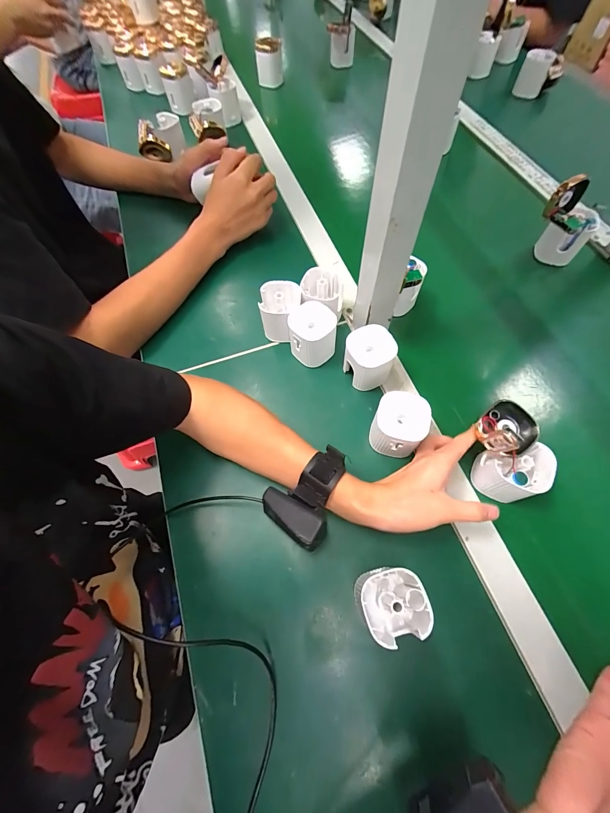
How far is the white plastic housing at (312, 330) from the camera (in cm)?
42.9
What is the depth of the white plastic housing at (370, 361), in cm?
41.0
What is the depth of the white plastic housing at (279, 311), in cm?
44.4
